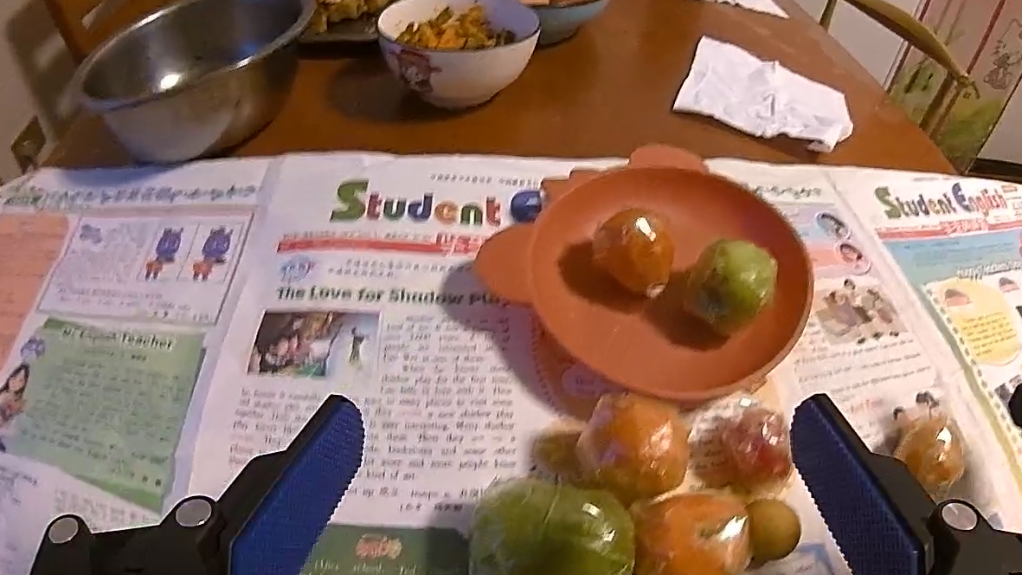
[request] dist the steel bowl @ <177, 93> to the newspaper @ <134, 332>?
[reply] ~13.1 centimeters
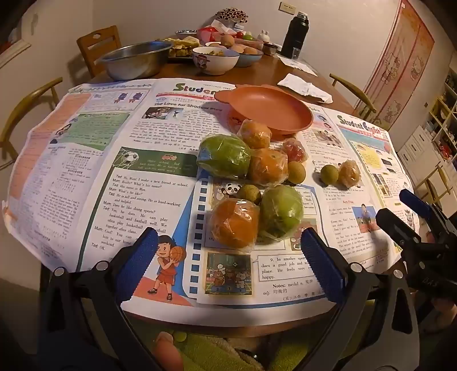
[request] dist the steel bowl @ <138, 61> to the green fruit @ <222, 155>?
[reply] ~30.0 centimeters
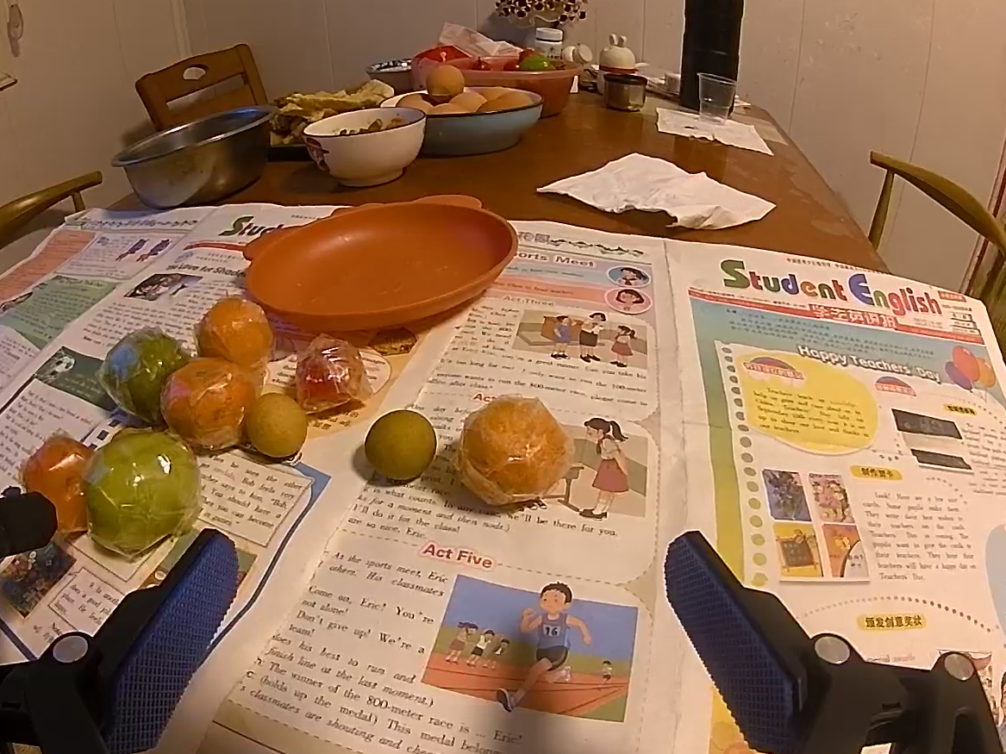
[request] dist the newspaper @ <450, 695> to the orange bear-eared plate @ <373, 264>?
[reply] ~25.7 centimeters
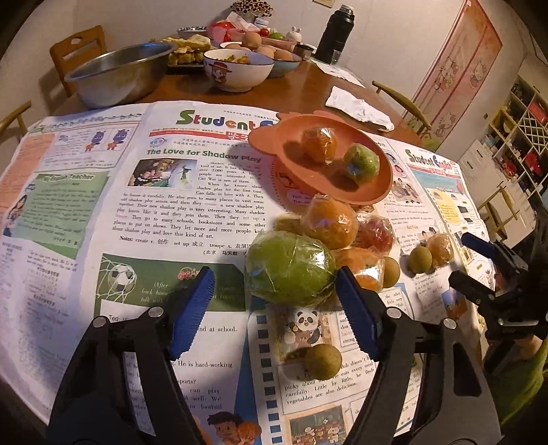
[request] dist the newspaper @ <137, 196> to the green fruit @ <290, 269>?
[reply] ~13.1 centimeters
